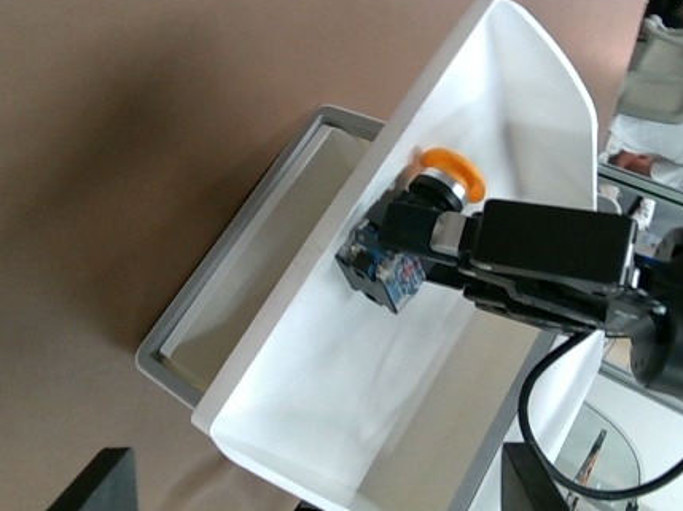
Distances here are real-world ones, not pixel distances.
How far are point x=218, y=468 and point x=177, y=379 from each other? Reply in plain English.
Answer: Straight line: 10 in.
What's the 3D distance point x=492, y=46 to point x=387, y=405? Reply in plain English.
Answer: I get 9 in.
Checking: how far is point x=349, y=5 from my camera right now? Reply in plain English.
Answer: I'd estimate 22 in.
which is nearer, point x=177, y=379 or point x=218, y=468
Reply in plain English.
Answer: Point x=177, y=379 is in front.
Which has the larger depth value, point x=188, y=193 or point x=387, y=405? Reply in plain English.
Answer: Looks like point x=188, y=193.
